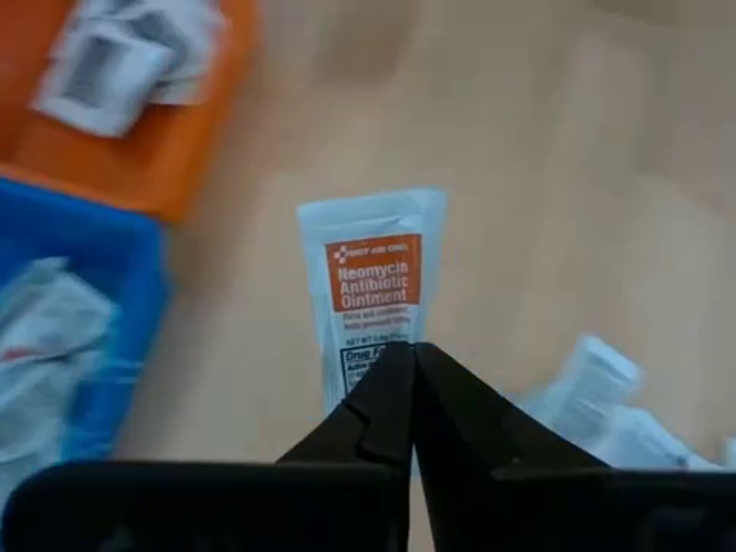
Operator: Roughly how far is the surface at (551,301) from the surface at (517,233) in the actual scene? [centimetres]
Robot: 4 centimetres
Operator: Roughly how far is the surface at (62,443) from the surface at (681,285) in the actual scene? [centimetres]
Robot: 30 centimetres
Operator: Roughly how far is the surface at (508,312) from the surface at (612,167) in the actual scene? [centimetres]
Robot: 10 centimetres
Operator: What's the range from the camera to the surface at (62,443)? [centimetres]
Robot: 21 centimetres
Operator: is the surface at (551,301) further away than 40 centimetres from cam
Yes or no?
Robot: no
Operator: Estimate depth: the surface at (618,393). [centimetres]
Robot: 23 centimetres
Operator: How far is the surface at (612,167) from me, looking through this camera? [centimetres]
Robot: 27 centimetres
